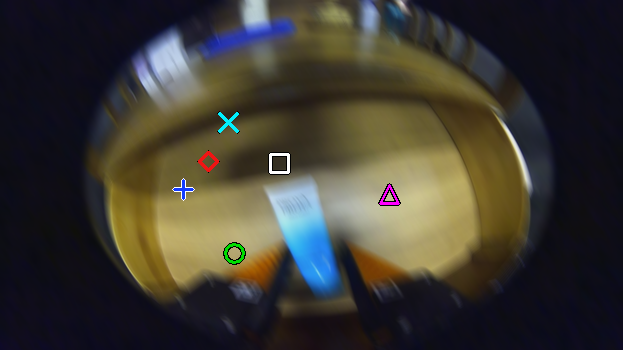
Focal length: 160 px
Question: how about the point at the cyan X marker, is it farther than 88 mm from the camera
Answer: Yep.

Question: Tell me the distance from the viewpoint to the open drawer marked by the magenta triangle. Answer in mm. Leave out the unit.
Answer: 159

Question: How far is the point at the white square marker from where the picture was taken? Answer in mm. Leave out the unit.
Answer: 171

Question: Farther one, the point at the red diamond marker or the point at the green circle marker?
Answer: point at the red diamond marker

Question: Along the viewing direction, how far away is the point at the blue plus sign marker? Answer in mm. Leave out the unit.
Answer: 163

